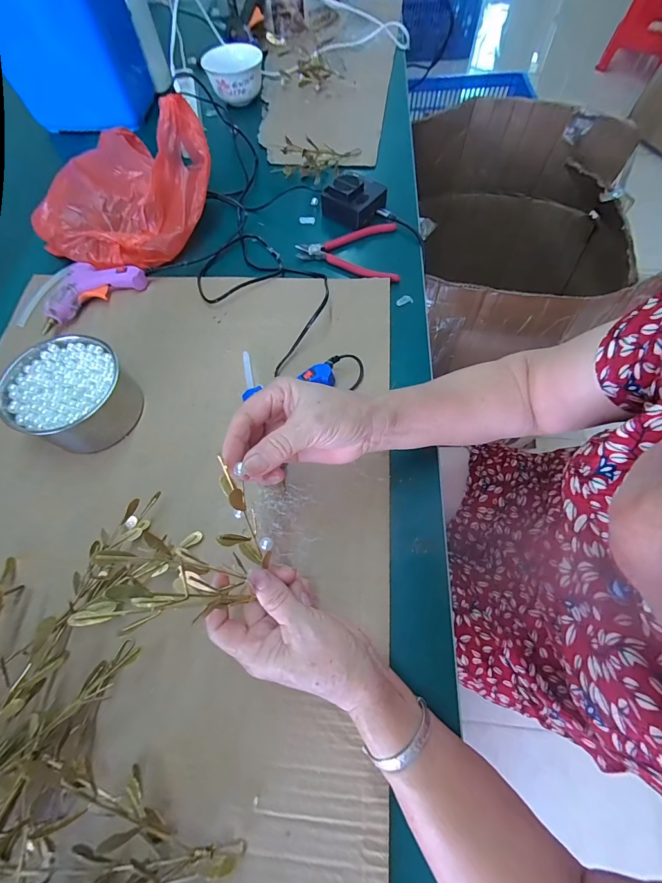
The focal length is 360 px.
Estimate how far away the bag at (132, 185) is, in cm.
50.8
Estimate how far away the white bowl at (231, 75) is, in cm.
71.0
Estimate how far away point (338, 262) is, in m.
0.508
